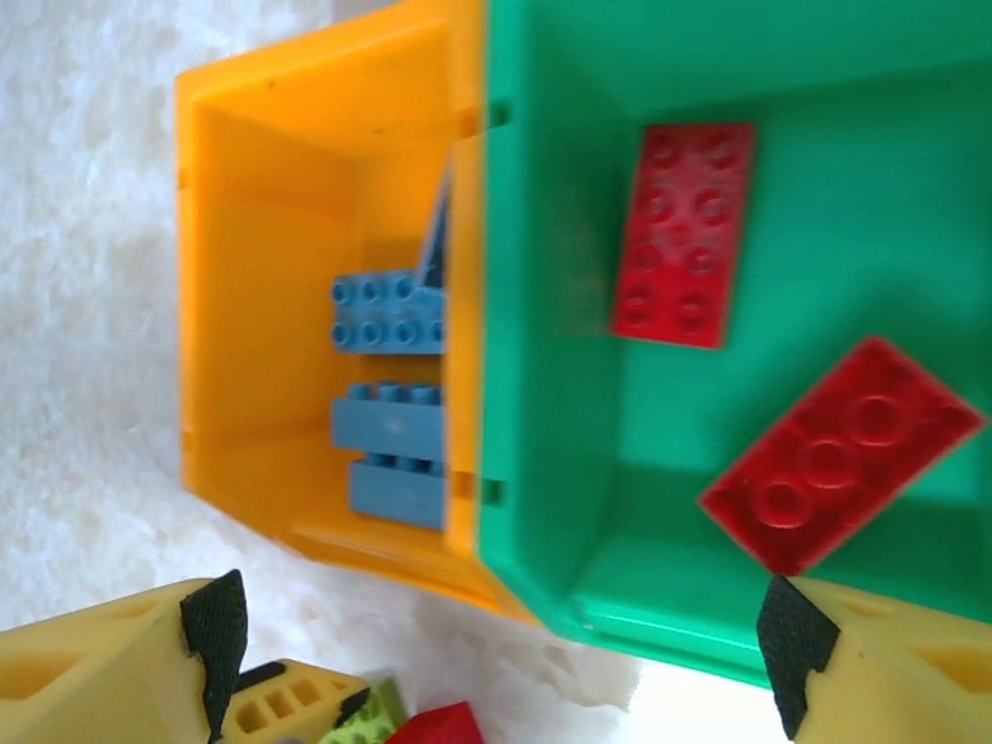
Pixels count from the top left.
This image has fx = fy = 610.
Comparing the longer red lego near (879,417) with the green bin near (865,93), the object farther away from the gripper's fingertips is the green bin.
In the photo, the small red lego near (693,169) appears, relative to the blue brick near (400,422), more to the right.
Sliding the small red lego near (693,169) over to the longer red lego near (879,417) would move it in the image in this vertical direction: down.
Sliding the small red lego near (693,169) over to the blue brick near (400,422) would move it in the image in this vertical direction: down.
